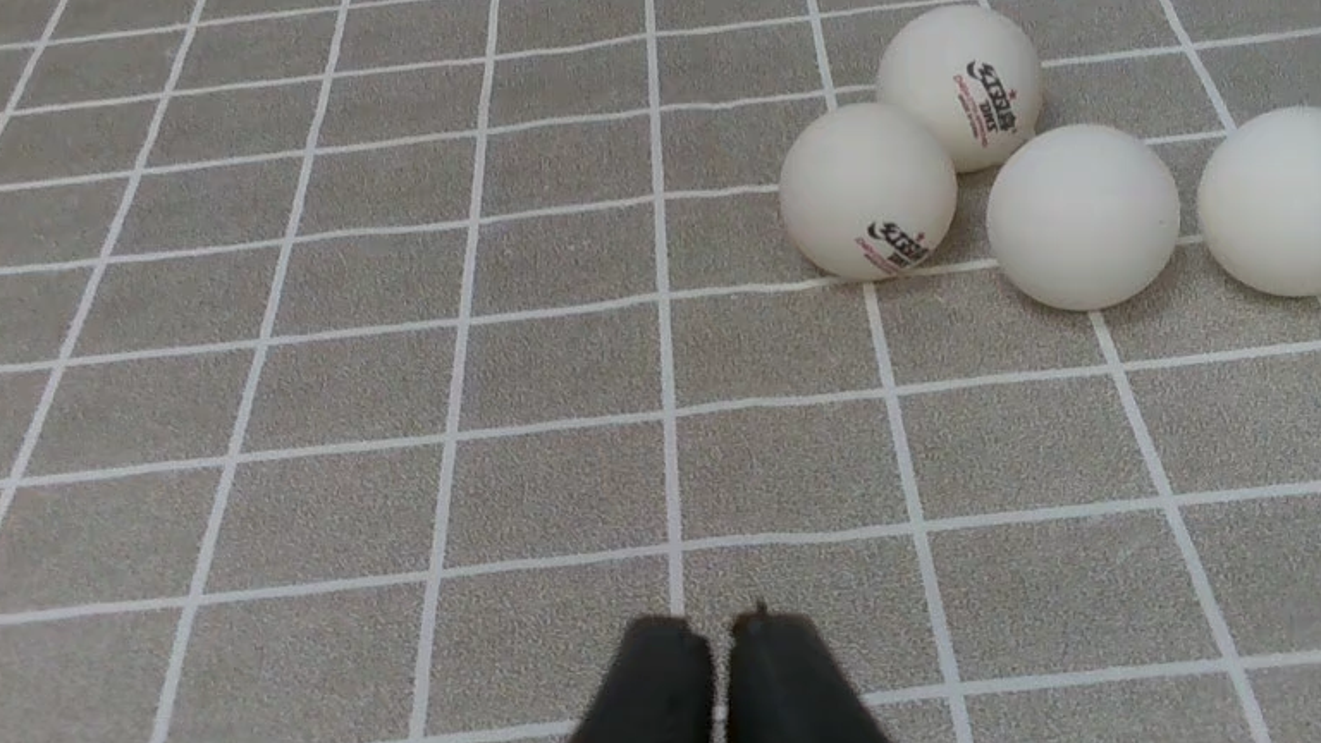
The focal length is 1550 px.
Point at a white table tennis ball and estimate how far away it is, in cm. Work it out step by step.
Pixel: (1086, 200)
Edge pixels: (1016, 284), (1151, 149)
Span in the image = √((1151 - 1016)² + (284 - 149)²) = 191 px
True span ≈ 3.9 cm
Depth = focal length × true span / span in the image = 1550 × 3.9 / 191 = 31.6 cm
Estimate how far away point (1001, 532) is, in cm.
29.4
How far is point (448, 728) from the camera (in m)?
0.274
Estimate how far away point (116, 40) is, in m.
0.475
